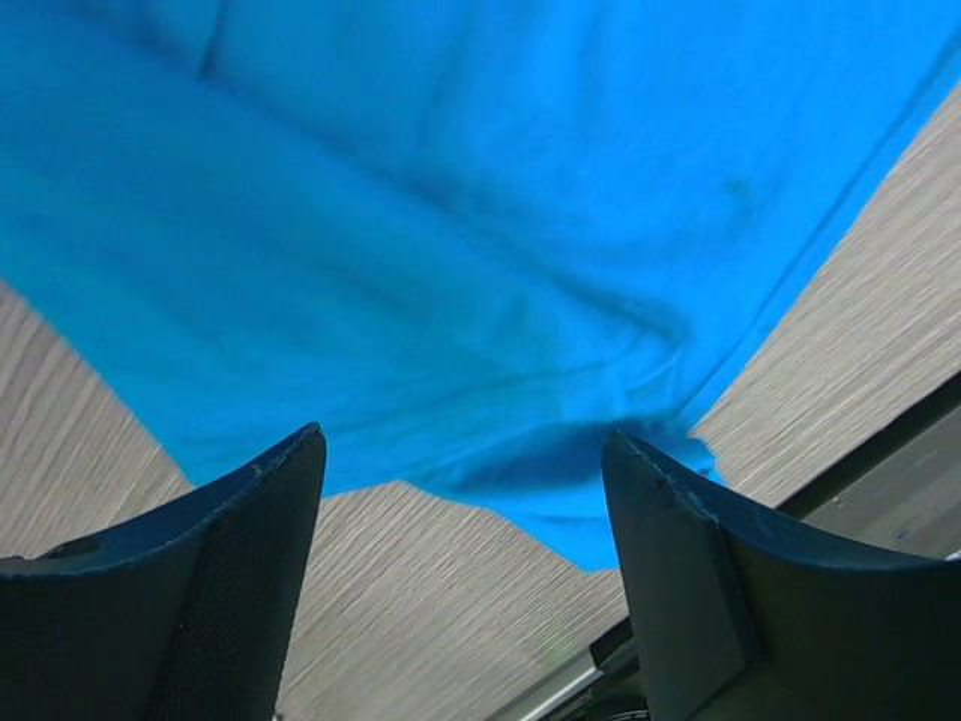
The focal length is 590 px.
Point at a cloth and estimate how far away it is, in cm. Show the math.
Pixel: (488, 236)
Opposite edges: (11, 284), (805, 284)
Size in pixels = 805 - 11 = 794 px
Real size: about 23.6 cm
Distance from the camera = focal length * real size / size in pixels = 590 * 23.6 / 794 = 17.5 cm
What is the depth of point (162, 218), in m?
0.15
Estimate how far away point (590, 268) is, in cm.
17.8
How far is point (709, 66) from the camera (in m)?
0.15
